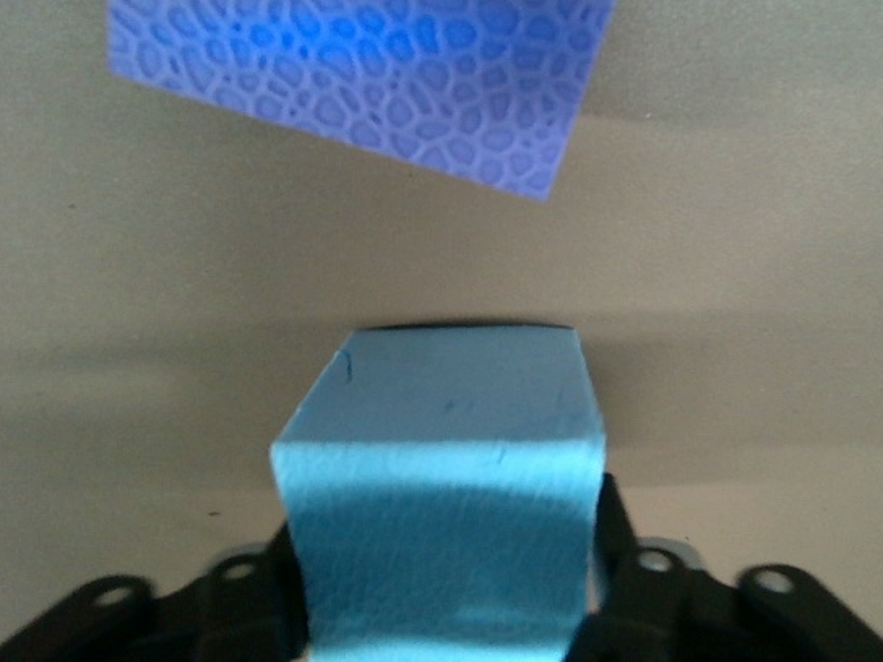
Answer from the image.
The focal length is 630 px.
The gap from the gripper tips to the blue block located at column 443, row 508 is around 4.8 cm.
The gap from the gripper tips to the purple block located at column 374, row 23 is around 12.5 cm.
